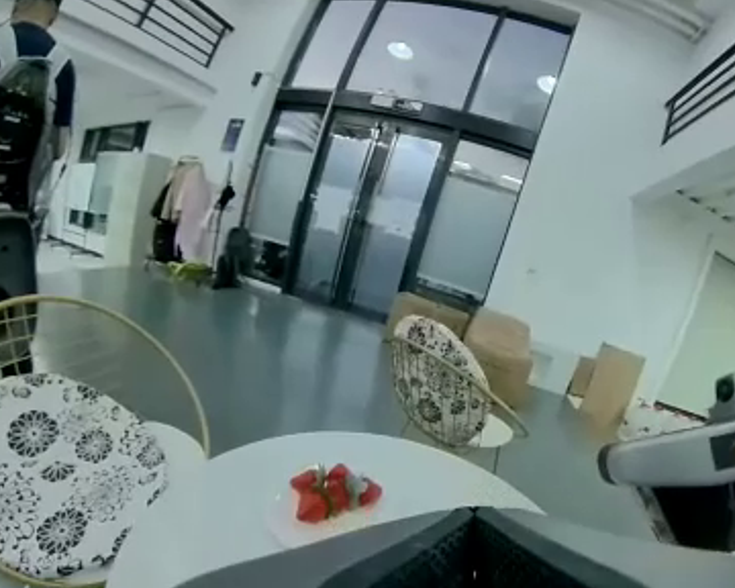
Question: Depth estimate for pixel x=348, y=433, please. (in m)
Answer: I'd estimate 0.451 m.

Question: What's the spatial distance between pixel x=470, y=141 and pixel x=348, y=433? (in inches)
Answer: approx 145.7 in

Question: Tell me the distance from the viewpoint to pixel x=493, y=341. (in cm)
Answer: That's 223.5 cm.

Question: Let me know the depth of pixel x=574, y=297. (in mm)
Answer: Close to 2741 mm.

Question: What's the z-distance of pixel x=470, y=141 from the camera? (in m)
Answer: It's about 3.357 m away.

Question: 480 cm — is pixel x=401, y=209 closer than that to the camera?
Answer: Yes.

